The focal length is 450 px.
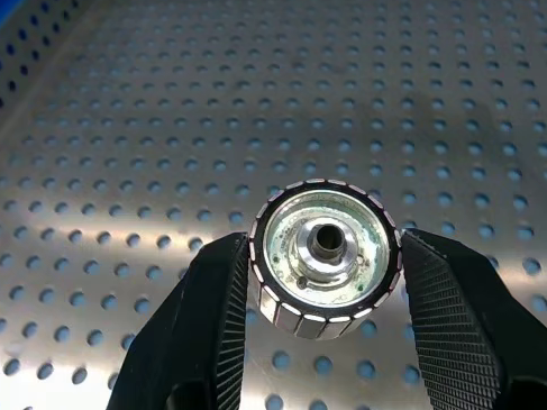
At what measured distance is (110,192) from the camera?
241mm

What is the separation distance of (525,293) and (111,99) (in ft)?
0.842

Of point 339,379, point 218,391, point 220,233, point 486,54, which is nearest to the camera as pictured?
point 218,391

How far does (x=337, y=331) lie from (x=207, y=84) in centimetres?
22.0

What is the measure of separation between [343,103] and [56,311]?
18.5 centimetres

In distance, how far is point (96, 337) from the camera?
7.61 inches

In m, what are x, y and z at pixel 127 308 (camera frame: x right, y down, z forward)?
(-0.065, 0.046, 0.199)

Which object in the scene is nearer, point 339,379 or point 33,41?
point 339,379

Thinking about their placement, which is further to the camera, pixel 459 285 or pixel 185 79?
pixel 185 79

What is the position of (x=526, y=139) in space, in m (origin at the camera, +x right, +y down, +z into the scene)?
(0.131, -0.034, 0.229)

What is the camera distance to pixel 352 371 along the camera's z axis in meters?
0.172

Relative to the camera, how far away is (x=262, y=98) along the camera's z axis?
0.890 feet

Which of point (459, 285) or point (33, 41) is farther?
point (33, 41)

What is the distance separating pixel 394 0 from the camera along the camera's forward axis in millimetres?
316

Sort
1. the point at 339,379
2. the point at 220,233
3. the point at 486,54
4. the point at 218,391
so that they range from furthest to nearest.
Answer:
the point at 486,54
the point at 220,233
the point at 339,379
the point at 218,391

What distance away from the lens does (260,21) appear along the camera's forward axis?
0.321 meters

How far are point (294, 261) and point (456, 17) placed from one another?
26.9 centimetres

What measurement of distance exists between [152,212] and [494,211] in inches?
6.57

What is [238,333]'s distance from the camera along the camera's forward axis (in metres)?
0.078

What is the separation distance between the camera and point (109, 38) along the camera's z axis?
33.1 cm

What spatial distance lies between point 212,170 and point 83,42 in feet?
0.579

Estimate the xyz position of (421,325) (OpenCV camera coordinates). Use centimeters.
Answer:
(2.9, 2.4, 8.9)

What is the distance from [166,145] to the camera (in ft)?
0.844
